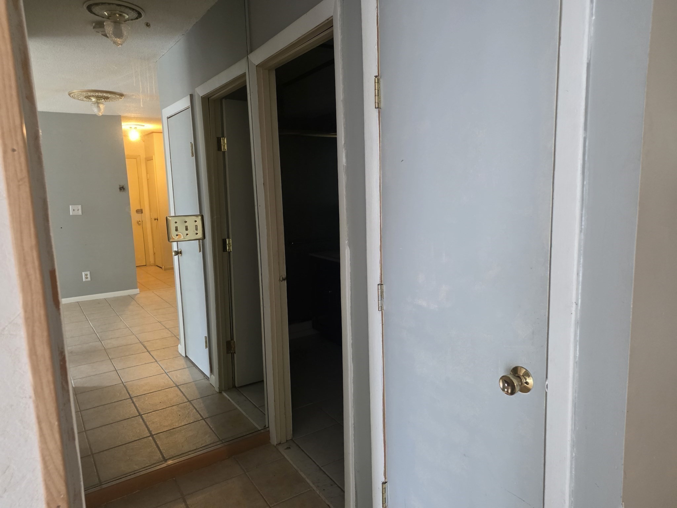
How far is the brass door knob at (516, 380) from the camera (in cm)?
112.1
